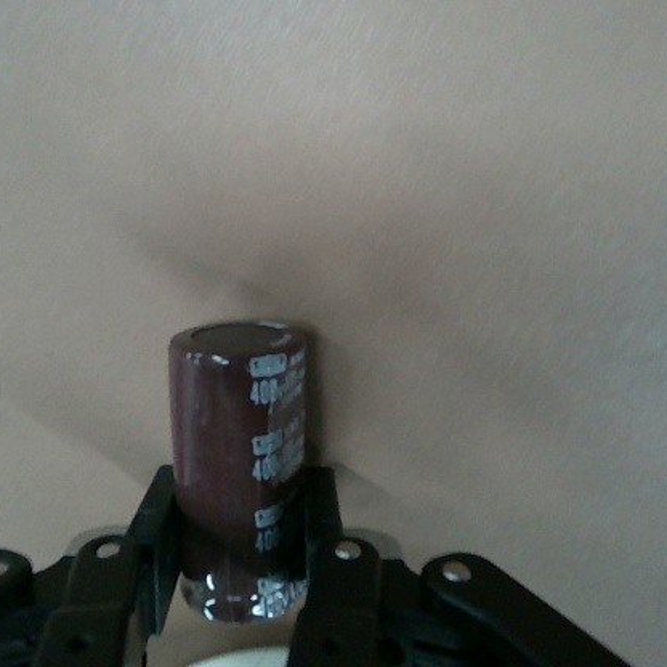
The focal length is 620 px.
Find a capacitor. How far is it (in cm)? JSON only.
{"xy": [236, 371], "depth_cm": 12.8}
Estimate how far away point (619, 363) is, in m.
0.141
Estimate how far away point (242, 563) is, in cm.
13.4
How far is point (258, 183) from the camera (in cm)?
14.4
